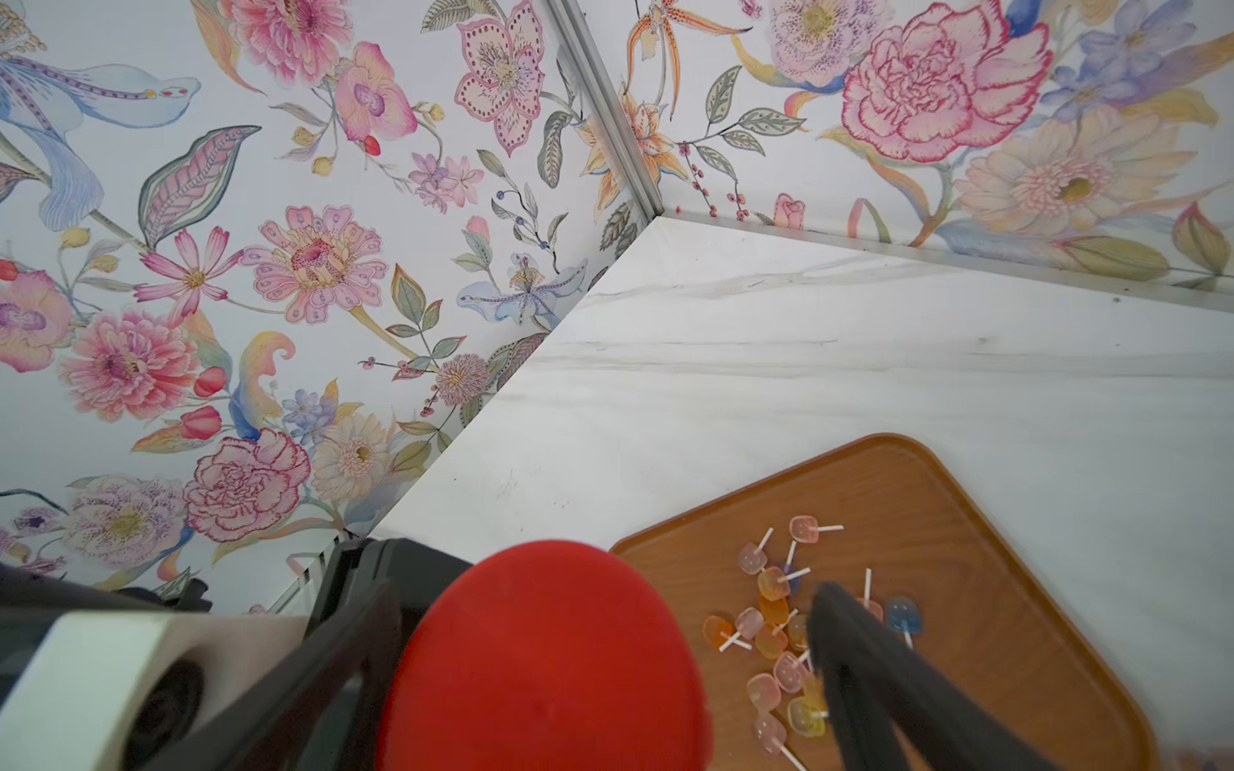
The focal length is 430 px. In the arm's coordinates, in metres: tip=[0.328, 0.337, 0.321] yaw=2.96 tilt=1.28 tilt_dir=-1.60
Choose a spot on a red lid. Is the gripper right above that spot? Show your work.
Red lid: pixel (546, 667)
Where the gripper would land: (605, 615)
Gap right in the picture ≈ -0.007 m
Gap up in the picture ≈ -0.011 m
Picture right, in the arm's axes = (cos(yaw), sin(yaw)) = (cos(2.96), sin(2.96)) = (-0.984, 0.181)
Picture up, in the arm's axes = (-sin(yaw), cos(yaw)) = (-0.181, -0.984)
Move = gap right × picture right + gap up × picture up = -0.007 × (-0.984, 0.181) + (-0.011) × (-0.181, -0.984) = (0.009, 0.010) m
New position = tip + move = (0.328, 0.337) + (0.009, 0.010) = (0.337, 0.347) m
Length of the move = √(0.009² + 0.010²) = 0.013 m
Lined up (within 0.02 m)? 0.013 < 0.02, so yes
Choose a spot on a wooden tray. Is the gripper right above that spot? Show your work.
Wooden tray: pixel (1000, 638)
Where the gripper would land: (605, 615)
Gap right in the picture ≈ 0.131 m
Gap up in the picture ≈ 0.051 m (as if seen from straight overhead; perspective puts the point's pixel below the landing spot)
Picture right, in the arm's axes = (cos(yaw), sin(yaw)) = (cos(2.96), sin(2.96)) = (-0.984, 0.181)
Picture up, in the arm's axes = (-sin(yaw), cos(yaw)) = (-0.181, -0.984)
Move = gap right × picture right + gap up × picture up = 0.131 × (-0.984, 0.181) + 0.051 × (-0.181, -0.984) = (-0.138, -0.026) m
New position = tip + move = (0.328, 0.337) + (-0.138, -0.026) = (0.190, 0.311) m
Length of the move = √((-0.138)² + (-0.026)²) = 0.140 m
Lined up (within 0.02 m)? 0.140 ≥ 0.02, so no
